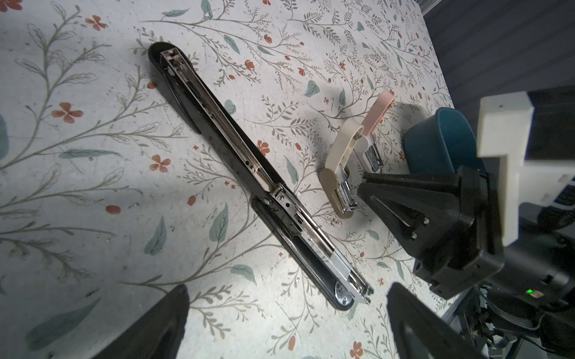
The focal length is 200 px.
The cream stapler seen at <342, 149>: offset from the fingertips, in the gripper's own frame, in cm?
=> 6 centimeters to the right, then 2 centimeters up, then 14 centimeters forward
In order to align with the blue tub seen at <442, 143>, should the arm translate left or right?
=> Right
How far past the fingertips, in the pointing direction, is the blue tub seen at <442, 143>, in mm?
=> 236 millimeters
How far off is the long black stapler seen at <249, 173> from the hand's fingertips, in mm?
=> 102 millimeters
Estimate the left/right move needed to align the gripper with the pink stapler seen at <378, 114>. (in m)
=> 0.12 meters to the right
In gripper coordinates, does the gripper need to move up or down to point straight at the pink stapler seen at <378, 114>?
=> Up
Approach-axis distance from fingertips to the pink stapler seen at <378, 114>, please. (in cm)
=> 20 centimeters
